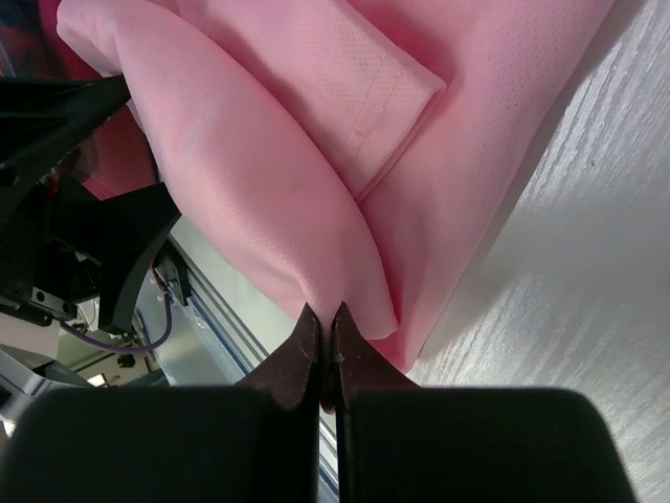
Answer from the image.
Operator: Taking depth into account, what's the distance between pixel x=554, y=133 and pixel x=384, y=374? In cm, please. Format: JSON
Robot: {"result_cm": 7.4}
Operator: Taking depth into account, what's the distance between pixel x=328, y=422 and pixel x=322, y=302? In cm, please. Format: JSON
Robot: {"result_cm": 4.1}
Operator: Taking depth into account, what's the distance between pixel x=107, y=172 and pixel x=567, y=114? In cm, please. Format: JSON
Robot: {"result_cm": 35.8}
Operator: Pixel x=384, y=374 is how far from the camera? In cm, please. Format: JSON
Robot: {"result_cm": 8.3}
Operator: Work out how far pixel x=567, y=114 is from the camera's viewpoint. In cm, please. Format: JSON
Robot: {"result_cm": 9.8}
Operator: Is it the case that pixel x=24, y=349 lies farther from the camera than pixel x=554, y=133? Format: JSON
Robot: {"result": true}
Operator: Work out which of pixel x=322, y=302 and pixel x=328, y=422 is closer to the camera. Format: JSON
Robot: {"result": "pixel x=328, y=422"}
